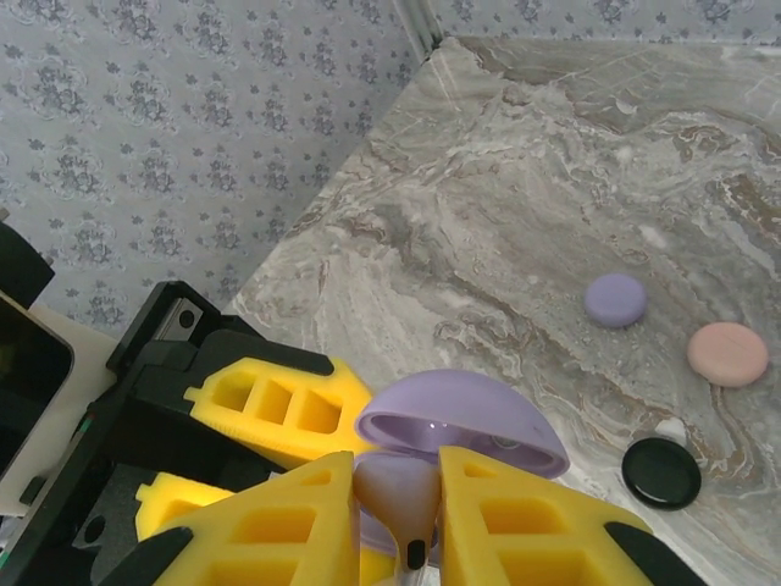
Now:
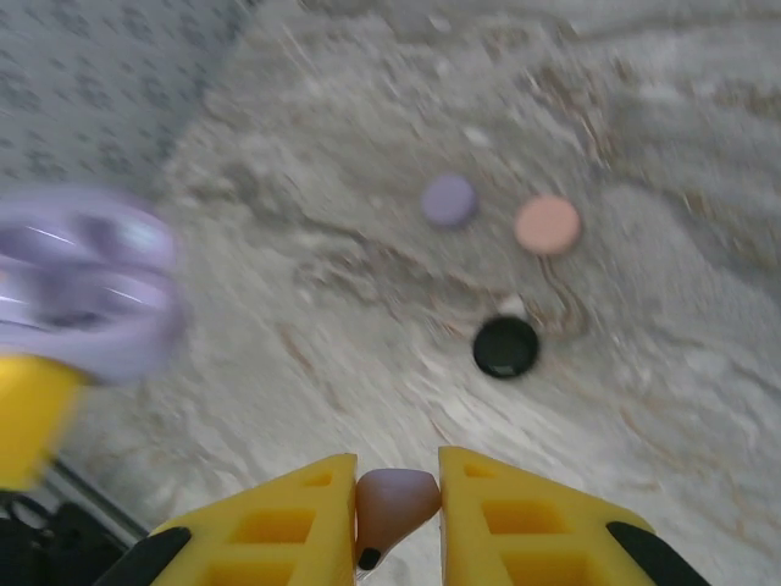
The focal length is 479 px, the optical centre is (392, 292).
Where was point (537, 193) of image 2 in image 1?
[717, 312]
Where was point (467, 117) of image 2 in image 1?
[645, 213]
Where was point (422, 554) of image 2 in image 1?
out of view
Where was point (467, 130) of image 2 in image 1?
[643, 226]
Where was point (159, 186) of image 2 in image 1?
[312, 209]
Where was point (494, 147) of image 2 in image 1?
[672, 251]
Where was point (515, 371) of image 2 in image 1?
[667, 501]
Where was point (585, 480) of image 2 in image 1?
out of view
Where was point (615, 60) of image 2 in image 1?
out of view
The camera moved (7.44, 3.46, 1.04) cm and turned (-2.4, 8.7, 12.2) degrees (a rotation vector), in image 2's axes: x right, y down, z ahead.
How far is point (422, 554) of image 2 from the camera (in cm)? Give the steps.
Same point in image 1: out of view, so can't triangulate
Estimated depth ≈ 33.6 cm
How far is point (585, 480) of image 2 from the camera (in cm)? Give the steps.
Same point in image 1: out of view, so can't triangulate
Estimated depth ≈ 31.2 cm
